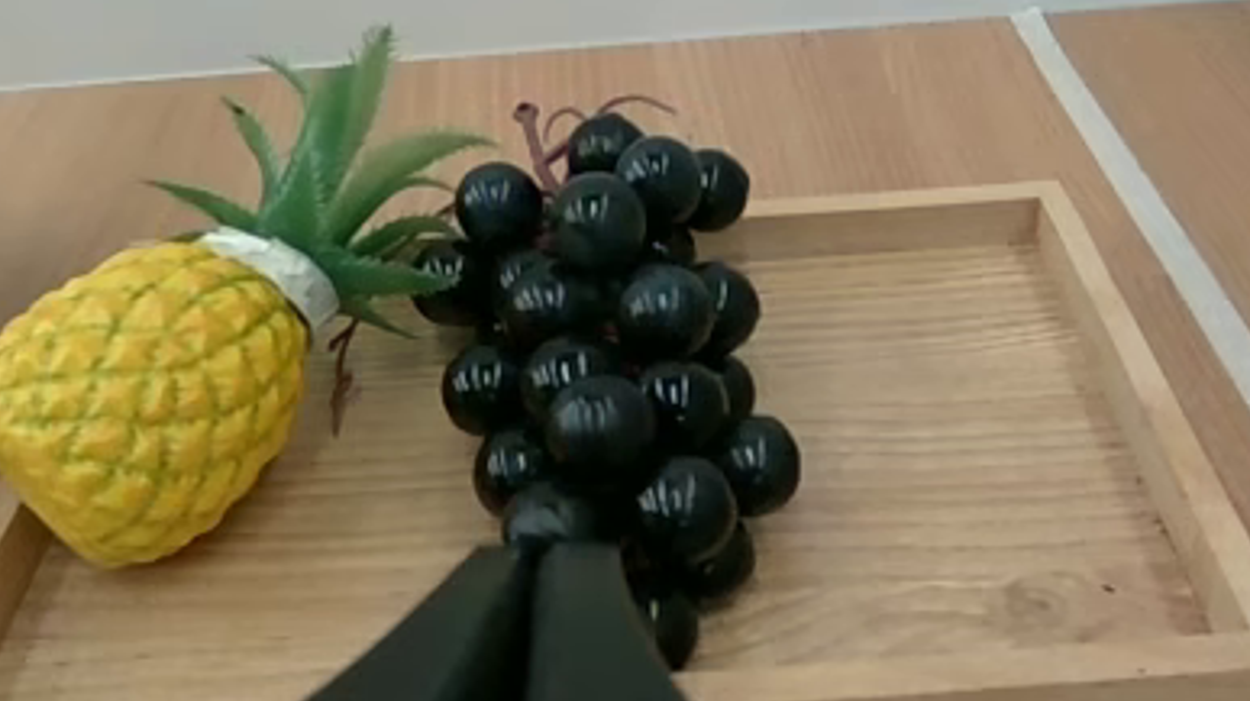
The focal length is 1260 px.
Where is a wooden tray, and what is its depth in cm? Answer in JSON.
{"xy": [1012, 573], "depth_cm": 25.9}
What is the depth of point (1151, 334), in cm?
32.9
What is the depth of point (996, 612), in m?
0.25
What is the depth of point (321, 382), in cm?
31.9
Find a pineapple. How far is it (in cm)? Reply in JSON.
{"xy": [137, 395], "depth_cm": 24.4}
